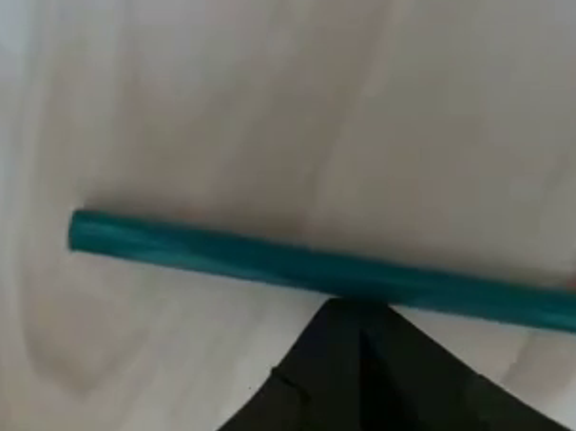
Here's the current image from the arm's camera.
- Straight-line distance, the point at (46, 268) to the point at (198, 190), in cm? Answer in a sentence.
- The distance from the point at (46, 268) to the point at (198, 190) is 3.1 centimetres.
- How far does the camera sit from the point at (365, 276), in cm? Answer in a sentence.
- As far as I can tell, the point at (365, 276) is 10.3 centimetres from the camera.
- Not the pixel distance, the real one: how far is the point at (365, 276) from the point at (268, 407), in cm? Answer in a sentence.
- The vector from the point at (365, 276) to the point at (268, 407) has a length of 4.1 centimetres.
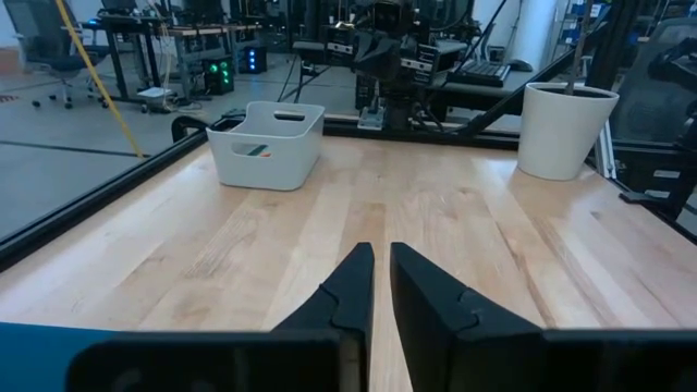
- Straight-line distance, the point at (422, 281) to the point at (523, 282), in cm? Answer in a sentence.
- The distance from the point at (422, 281) to the point at (523, 282) is 32.4 centimetres.
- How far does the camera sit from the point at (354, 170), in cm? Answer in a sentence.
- As far as I can tell, the point at (354, 170) is 59.1 centimetres from the camera.
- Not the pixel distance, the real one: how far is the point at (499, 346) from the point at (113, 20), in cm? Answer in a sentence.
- The vector from the point at (499, 346) to the point at (113, 20) has a length of 499.6 centimetres.
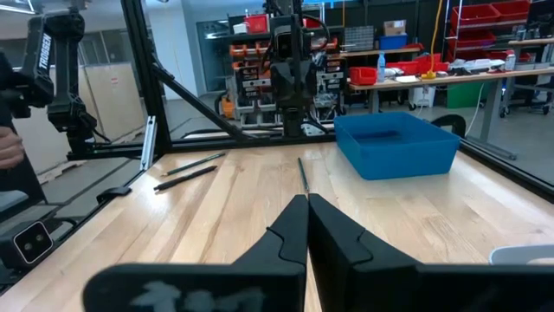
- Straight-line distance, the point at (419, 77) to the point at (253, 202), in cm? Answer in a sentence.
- The distance from the point at (419, 77) to the point at (253, 202) is 228.2 centimetres.
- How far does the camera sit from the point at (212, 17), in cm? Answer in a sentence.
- As far as I can tell, the point at (212, 17) is 489.9 centimetres from the camera.
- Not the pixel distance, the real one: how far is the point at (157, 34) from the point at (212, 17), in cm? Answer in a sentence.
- The vector from the point at (157, 34) to the point at (212, 17) has a length of 101.9 centimetres.
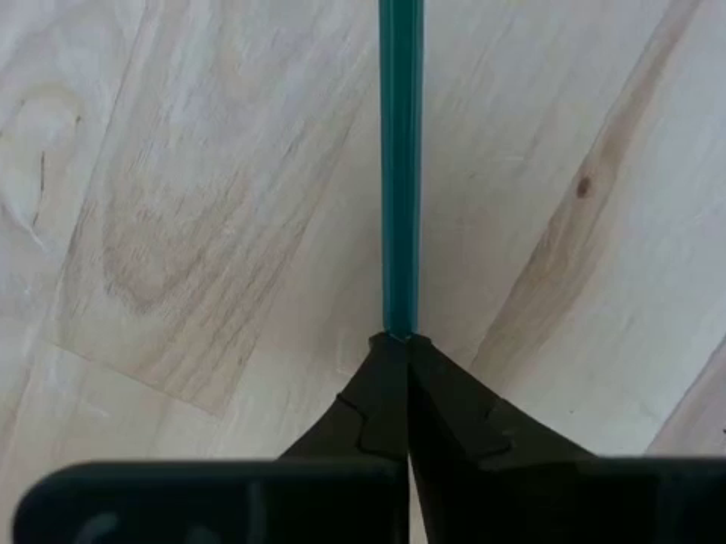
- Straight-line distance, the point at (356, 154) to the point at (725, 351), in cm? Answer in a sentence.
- The distance from the point at (356, 154) to the point at (725, 351) is 10.4 centimetres.
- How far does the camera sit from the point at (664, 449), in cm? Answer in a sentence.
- As far as I can tell, the point at (664, 449) is 12.7 centimetres from the camera.
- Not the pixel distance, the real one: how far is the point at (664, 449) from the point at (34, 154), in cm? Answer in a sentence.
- The vector from the point at (664, 449) to the point at (34, 154) has a length of 17.3 centimetres.
